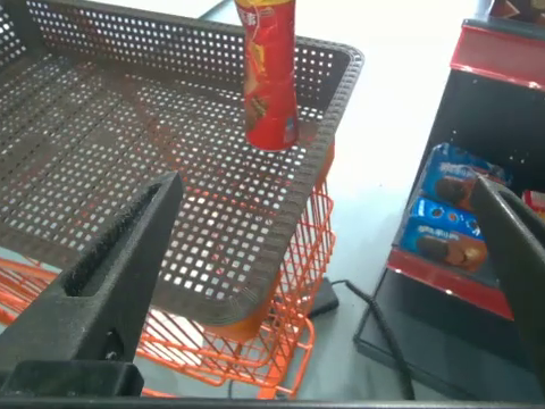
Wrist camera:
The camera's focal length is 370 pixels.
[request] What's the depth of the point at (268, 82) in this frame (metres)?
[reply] 0.352 m
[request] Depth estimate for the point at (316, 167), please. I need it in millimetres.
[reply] 332 mm
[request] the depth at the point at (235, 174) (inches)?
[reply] 16.7 in
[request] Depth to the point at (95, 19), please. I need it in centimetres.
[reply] 52.9 cm
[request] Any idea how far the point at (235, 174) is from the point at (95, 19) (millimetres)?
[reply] 316 mm
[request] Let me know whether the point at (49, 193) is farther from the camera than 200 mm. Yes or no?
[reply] yes
